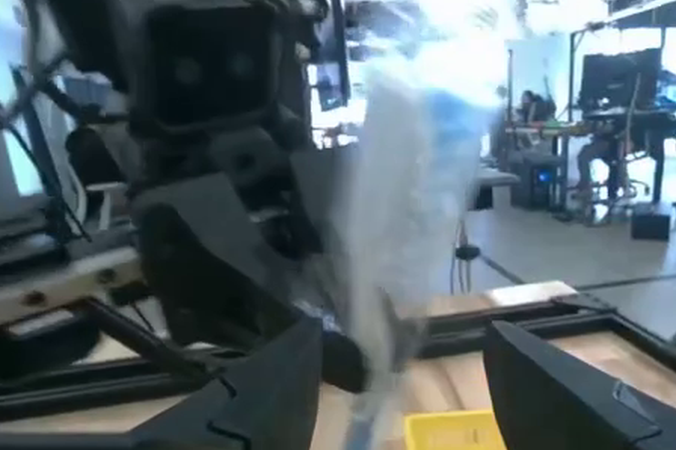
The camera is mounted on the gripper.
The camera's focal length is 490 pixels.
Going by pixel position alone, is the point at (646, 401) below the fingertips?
Yes.
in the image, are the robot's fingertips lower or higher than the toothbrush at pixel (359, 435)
In the image, the robot's fingertips appear higher than the toothbrush at pixel (359, 435).
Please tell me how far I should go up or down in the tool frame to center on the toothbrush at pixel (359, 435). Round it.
A correction of 3 centimeters down.
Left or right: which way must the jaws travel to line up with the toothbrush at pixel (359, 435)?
The toothbrush at pixel (359, 435)? left.
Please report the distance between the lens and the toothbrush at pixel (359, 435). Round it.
Looks like 13 centimeters.
